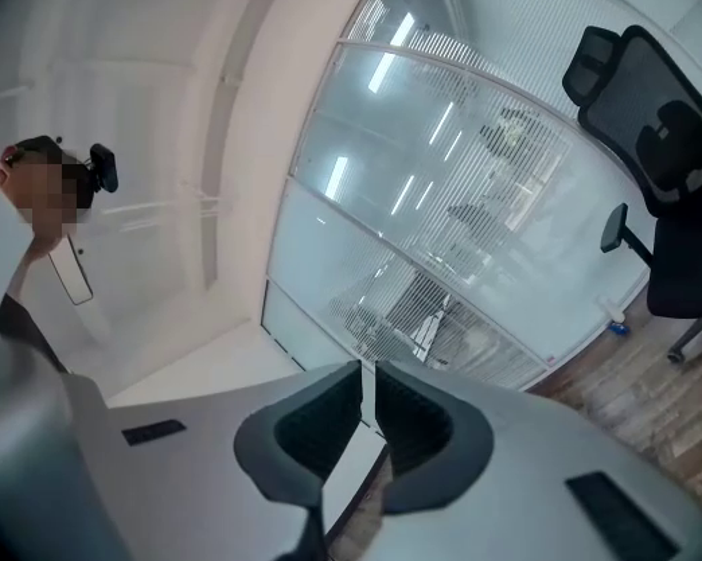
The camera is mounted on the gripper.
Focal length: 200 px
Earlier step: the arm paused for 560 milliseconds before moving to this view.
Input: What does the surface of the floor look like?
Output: Wood-grain planks
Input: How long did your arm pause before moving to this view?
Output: 560 milliseconds
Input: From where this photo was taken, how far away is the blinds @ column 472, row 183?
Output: approx. 31.2 inches
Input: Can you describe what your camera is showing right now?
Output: A tilted wide-angle view of an office shows your dark gripper jaws in front, a glass partition, a black mesh office chair on the right and a person with a blurred face on the left.
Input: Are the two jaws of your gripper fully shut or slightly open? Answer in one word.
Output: Open
